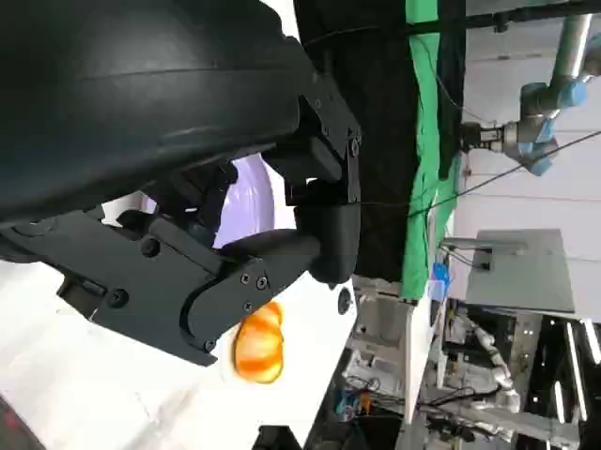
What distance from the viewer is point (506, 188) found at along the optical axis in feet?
6.466

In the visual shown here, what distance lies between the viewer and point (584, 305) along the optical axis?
6.543ft

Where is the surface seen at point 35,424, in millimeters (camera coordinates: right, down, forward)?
(-184, 136, 249)

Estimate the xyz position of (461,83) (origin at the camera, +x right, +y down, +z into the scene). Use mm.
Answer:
(540, -497, 1271)

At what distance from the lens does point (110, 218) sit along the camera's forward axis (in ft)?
0.967

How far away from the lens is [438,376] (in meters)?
2.715

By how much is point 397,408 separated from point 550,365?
285.0cm

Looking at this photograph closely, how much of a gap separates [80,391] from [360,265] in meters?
0.966

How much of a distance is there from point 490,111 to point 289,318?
1786 millimetres

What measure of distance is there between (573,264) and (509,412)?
0.973 metres

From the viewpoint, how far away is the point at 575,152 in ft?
5.802

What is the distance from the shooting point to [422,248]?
1070 mm

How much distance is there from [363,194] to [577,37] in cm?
81.2

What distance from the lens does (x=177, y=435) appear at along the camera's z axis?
369 mm

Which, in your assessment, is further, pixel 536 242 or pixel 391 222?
pixel 536 242

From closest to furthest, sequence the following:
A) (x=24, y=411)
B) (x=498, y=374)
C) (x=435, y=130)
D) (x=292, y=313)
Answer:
1. (x=24, y=411)
2. (x=292, y=313)
3. (x=435, y=130)
4. (x=498, y=374)

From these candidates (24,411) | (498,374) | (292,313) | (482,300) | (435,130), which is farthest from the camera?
(498,374)

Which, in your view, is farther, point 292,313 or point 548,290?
point 548,290

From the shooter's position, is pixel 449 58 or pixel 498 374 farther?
pixel 498 374

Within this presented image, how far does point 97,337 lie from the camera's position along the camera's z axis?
0.942 feet

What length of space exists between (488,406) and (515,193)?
1.339 metres

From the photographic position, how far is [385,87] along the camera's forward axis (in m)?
0.882

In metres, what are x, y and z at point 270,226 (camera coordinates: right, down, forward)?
(-0.045, 0.000, 0.481)
